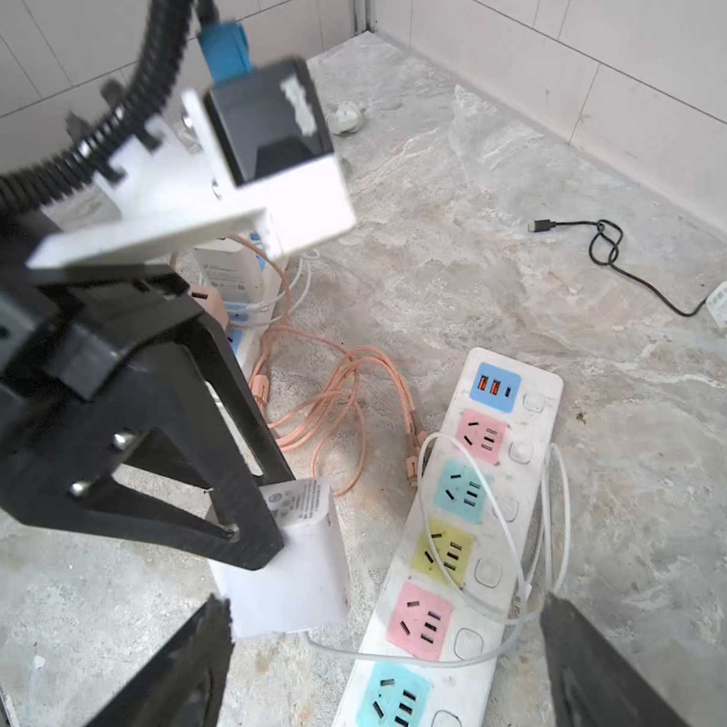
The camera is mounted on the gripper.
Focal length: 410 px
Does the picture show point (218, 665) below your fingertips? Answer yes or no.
Yes.
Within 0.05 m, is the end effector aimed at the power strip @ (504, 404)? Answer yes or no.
no
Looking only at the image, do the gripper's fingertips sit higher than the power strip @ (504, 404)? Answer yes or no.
No.
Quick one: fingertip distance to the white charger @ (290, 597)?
I'd put it at 8.2 cm.
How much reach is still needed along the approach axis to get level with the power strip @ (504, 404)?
Approximately 21.7 cm.
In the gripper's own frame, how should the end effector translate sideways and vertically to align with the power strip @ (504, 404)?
Move the gripper 9.7 cm right and 6.5 cm down.
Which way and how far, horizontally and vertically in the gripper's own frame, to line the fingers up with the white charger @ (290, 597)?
You'd move 3.6 cm left and 5.4 cm down.
